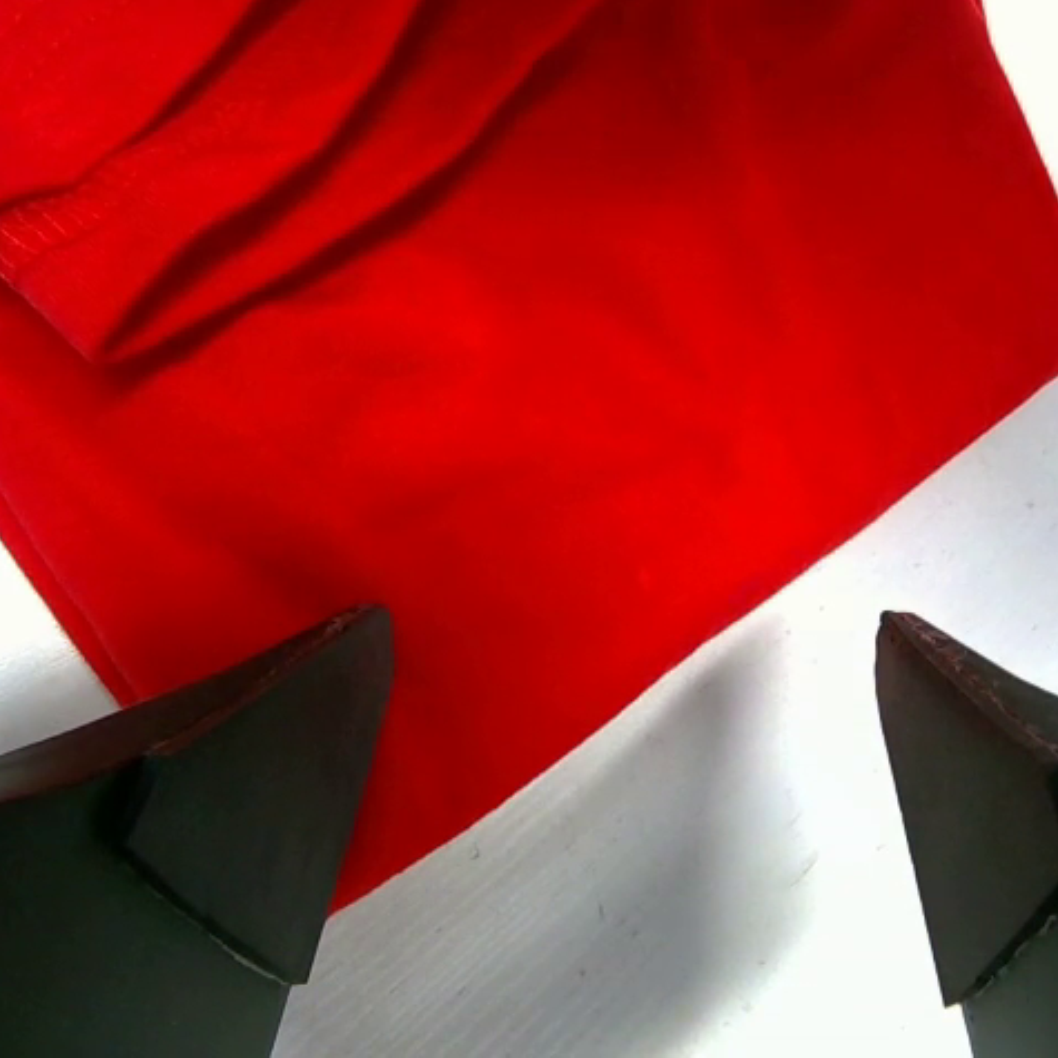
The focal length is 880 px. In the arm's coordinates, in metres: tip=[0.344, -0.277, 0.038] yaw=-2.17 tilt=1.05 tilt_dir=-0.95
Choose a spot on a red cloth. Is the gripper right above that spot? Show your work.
Red cloth: pixel (524, 317)
Going straight down, the gripper lands at: (572, 626)
Gap right in the image ~ -0.012 m
Gap up in the image ~ 0.058 m
Image right, in the arm's axes = (cos(yaw), sin(yaw)) = (cos(-2.17), sin(-2.17)) = (-0.564, -0.826)
Image up, in the arm's axes = (-sin(yaw), cos(yaw)) = (0.826, -0.564)
Move = gap right * image right + gap up * image up = -0.012 * (-0.564, -0.826) + 0.058 * (0.826, -0.564) = (0.055, -0.023) m
Goal = tip + move = (0.344, -0.277) + (0.055, -0.023) = (0.399, -0.300) m
Distance to move = sqrt(0.055**2 + (-0.023)**2) = 0.060 m
Lined up (within 0.02 m)? 0.060 >= 0.02, so no
